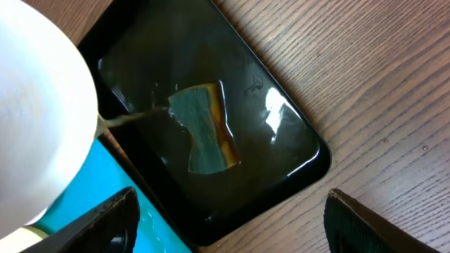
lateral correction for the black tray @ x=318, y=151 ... right
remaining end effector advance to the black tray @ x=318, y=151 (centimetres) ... 15
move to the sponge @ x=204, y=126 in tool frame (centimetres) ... left by 3; down by 7; forward by 18
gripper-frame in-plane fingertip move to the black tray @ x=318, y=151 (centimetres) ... right by 9; down by 8
